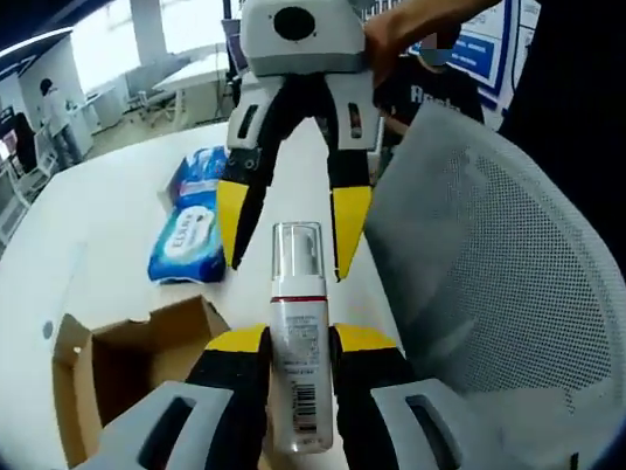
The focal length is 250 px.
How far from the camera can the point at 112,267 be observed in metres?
0.33

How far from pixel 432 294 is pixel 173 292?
34.9cm

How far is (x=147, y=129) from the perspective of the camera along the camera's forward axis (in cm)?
263.2

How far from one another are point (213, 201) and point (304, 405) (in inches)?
14.37

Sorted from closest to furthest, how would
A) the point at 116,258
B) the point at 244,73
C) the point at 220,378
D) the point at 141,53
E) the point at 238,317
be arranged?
the point at 220,378 < the point at 238,317 < the point at 116,258 < the point at 244,73 < the point at 141,53

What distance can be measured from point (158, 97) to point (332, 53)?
3.93m

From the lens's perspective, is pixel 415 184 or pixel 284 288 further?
pixel 415 184

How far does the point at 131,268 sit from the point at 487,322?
50.7 cm

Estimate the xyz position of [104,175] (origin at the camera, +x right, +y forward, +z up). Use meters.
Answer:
(-0.647, 0.546, 0.170)

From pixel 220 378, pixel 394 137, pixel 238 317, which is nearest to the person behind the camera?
pixel 220 378

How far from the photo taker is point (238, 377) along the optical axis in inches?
2.73

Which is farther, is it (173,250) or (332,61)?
(173,250)

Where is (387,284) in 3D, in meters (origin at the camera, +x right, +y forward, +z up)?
(0.108, 0.344, -0.073)

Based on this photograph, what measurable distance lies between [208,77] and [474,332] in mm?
2267

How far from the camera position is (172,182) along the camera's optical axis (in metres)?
0.39

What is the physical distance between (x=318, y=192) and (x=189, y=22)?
4.88 metres

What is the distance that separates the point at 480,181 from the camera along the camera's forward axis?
0.22 m

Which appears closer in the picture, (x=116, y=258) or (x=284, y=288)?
(x=284, y=288)

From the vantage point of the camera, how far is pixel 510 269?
0.594 feet

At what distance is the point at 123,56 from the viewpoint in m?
2.63

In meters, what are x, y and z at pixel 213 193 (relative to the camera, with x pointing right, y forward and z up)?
(-0.173, 0.398, 0.070)

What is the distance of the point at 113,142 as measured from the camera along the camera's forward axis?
8.348 ft

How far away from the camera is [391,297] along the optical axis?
1.091 ft
